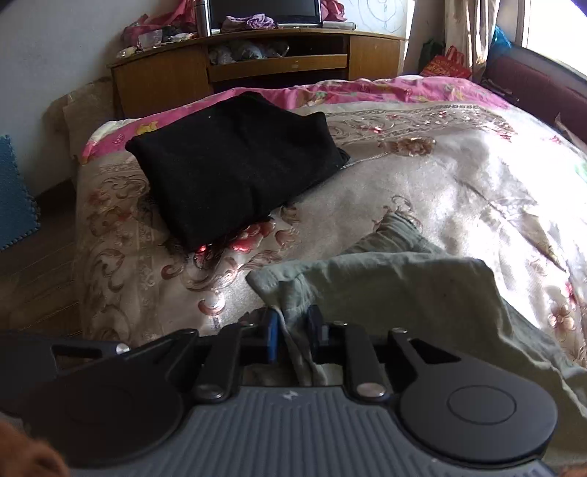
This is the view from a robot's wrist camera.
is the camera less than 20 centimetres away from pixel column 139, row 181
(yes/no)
No

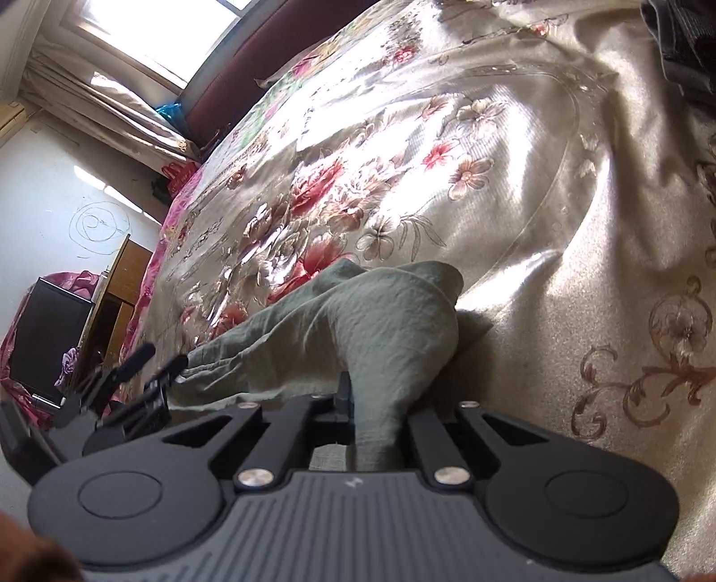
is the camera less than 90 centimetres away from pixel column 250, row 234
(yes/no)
Yes

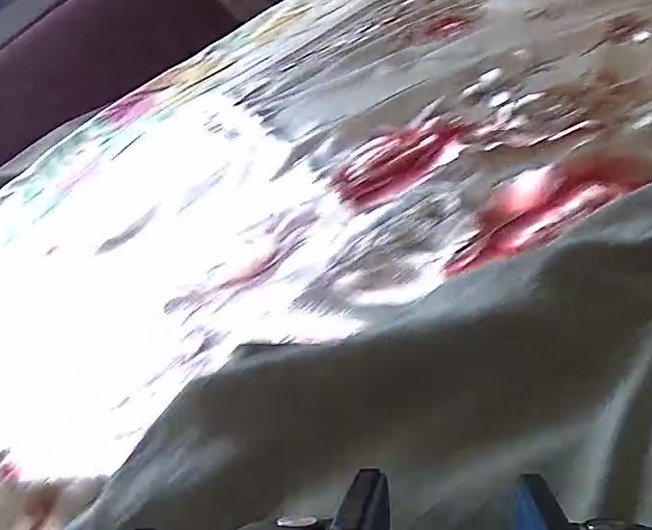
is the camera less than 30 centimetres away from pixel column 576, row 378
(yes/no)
Yes

